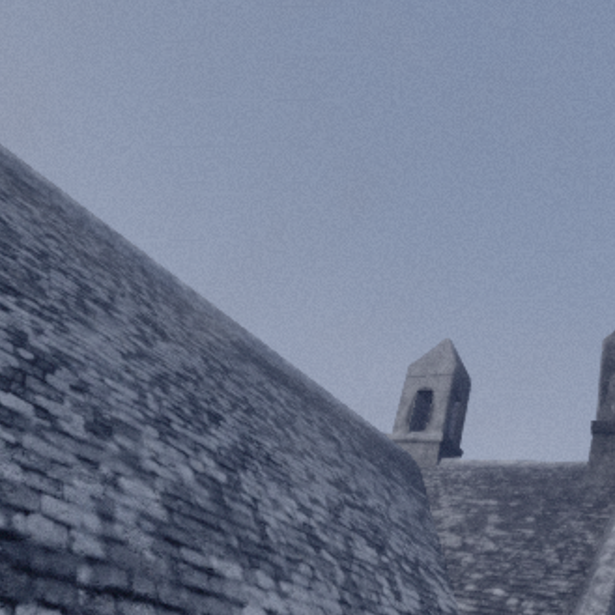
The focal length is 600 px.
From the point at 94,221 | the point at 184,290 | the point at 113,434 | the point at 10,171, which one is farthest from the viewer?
the point at 184,290

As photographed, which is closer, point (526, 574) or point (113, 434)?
point (113, 434)

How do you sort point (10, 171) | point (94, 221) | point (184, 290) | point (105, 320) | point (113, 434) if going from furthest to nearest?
point (184, 290), point (94, 221), point (10, 171), point (105, 320), point (113, 434)

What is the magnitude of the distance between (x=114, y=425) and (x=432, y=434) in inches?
473

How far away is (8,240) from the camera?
7284 millimetres

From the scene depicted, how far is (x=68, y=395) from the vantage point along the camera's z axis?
5.40m

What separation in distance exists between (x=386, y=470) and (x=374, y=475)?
116cm

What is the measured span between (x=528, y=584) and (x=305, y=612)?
5360mm

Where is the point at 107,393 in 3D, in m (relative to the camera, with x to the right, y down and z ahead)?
(-1.81, 0.84, 5.93)

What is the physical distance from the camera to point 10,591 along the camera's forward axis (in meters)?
3.42

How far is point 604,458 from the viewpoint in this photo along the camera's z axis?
12067 mm

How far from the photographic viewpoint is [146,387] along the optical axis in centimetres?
669

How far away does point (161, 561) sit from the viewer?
454cm

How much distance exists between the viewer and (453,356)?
17.5m

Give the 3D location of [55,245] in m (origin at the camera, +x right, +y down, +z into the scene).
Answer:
(-3.12, -0.73, 8.32)

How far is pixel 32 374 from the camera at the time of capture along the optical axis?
17.2ft

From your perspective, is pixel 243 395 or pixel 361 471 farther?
pixel 361 471

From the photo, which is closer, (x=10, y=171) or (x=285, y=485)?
(x=285, y=485)

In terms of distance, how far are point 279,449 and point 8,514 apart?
187 inches

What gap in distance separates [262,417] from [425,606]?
3518mm

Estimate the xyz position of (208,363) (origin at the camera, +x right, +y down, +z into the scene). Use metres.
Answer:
(-1.38, 0.87, 9.09)

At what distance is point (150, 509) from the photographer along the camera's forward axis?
4.96 metres

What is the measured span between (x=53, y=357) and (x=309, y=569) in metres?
3.24
